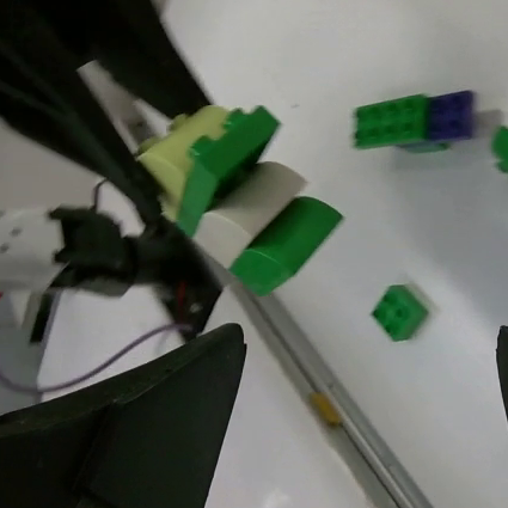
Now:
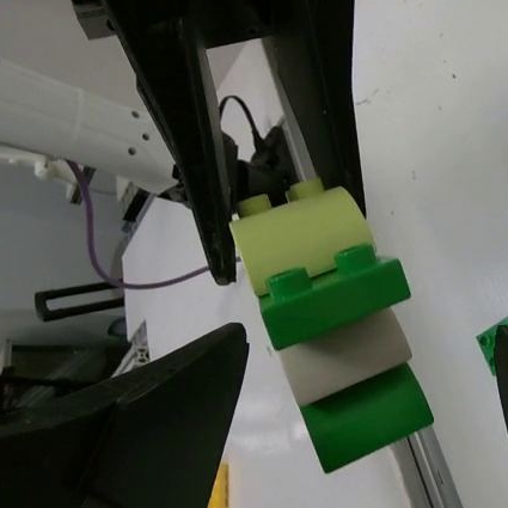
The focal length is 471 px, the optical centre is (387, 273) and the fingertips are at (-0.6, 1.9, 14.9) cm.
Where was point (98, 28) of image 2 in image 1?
out of view
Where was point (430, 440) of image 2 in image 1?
[364, 425]
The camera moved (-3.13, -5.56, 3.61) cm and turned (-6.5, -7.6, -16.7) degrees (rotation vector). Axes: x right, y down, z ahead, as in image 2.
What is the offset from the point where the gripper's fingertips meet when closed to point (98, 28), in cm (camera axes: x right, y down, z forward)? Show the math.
Same point in image 1: out of view, so can't triangulate
Depth by eye: about 14.4 cm
Right of the camera: about -9.0 cm
Down from the camera: about -7.6 cm
From the fingertips = (right, down, depth) - fingertips = (-9.0, -7.6, 14.4) - (-0.6, 1.9, 14.9) = (-8.4, -9.5, -0.5) cm
Between the fingers? no
